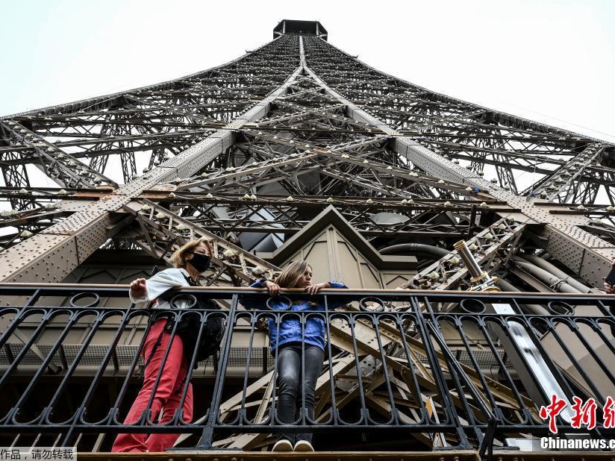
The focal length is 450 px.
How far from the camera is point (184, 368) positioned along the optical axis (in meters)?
3.71

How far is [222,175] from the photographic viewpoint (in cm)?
875

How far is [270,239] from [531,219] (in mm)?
5979

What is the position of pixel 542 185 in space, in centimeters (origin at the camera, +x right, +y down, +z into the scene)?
(463, -89, 867)

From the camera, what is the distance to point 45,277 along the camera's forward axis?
4.78m

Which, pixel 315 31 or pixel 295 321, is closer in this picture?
pixel 295 321

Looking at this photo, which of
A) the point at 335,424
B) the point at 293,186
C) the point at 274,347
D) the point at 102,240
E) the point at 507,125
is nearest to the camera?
the point at 335,424

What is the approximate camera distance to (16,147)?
918cm

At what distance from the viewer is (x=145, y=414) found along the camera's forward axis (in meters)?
2.71

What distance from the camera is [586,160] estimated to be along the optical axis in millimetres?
10480

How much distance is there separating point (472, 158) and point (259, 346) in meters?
10.8

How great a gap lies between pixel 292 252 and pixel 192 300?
3365 millimetres

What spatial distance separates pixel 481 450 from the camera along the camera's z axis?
2.42m

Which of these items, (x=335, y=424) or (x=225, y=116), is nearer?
(x=335, y=424)

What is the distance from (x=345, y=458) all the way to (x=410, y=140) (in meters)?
11.2

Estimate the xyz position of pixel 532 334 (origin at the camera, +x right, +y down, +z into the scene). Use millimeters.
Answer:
(1762, 815, 3453)

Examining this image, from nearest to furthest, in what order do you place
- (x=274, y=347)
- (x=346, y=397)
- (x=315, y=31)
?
(x=274, y=347)
(x=346, y=397)
(x=315, y=31)

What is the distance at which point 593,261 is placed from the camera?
5195 millimetres

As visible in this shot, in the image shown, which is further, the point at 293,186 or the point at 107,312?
the point at 293,186

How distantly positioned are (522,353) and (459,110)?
19.4 m

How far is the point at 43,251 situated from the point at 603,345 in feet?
19.8

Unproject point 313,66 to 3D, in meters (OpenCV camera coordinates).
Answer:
(0.49, -12.23, 33.44)

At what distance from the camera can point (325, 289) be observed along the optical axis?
387 centimetres
